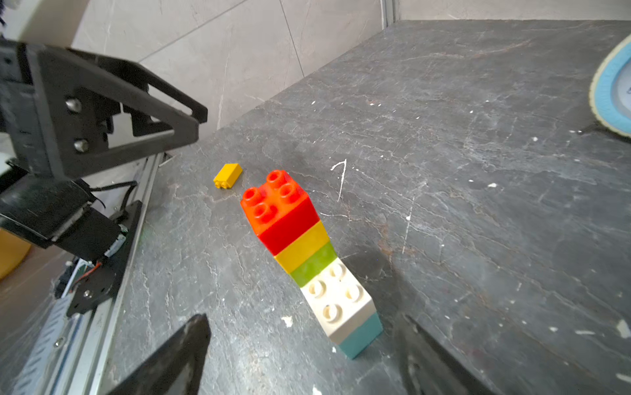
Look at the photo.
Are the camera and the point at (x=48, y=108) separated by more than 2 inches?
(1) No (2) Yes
2
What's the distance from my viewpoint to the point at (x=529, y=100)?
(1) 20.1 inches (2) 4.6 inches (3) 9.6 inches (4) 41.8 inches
3
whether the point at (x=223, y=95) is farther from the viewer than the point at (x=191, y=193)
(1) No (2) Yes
2
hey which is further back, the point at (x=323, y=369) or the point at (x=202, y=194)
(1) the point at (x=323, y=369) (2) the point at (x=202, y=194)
2
